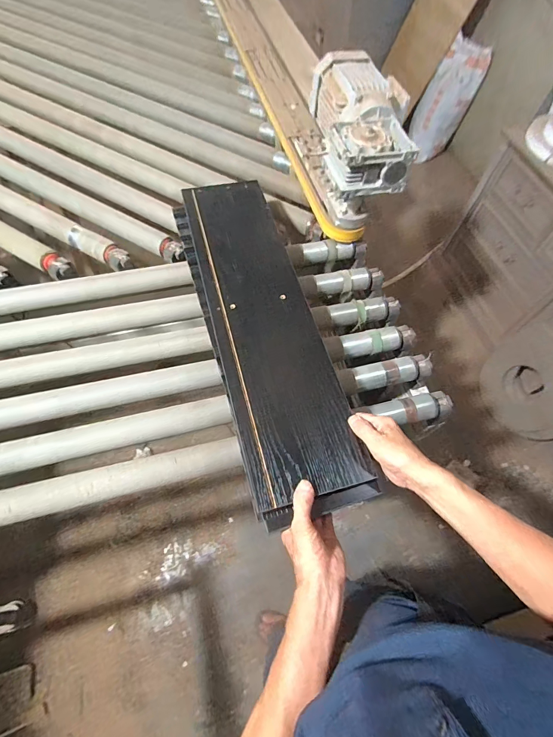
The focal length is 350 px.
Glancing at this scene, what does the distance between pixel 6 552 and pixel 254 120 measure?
5.518 ft

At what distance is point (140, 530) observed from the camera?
1.347 meters

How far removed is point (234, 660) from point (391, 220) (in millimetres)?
2379

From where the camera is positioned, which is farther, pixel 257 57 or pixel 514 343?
pixel 514 343

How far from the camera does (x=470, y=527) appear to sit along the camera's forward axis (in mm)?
428

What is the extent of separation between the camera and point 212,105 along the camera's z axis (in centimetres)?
115.5

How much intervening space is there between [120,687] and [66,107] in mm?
1890

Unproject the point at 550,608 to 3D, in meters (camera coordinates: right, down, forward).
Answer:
(0.296, 0.260, 0.377)

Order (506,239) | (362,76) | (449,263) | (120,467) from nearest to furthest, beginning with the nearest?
(120,467), (362,76), (506,239), (449,263)

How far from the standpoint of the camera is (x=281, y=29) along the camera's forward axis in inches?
57.80

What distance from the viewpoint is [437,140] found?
7.544 feet

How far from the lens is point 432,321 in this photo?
1.919m

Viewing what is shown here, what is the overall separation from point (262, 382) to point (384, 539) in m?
1.163

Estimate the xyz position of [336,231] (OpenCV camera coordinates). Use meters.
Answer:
(0.140, -0.321, 0.817)

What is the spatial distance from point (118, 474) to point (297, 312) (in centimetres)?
40.9

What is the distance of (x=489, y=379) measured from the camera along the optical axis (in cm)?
170.1

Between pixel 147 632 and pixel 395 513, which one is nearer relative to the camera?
pixel 147 632

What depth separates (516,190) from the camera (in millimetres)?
1468

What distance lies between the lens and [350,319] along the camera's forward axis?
75.2 centimetres

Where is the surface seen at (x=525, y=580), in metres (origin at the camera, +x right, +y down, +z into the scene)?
(0.280, 0.238, 0.392)

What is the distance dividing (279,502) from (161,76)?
1.495 meters

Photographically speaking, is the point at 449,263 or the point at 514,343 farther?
the point at 449,263

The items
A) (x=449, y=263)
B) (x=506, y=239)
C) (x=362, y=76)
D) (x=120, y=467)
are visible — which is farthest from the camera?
(x=449, y=263)
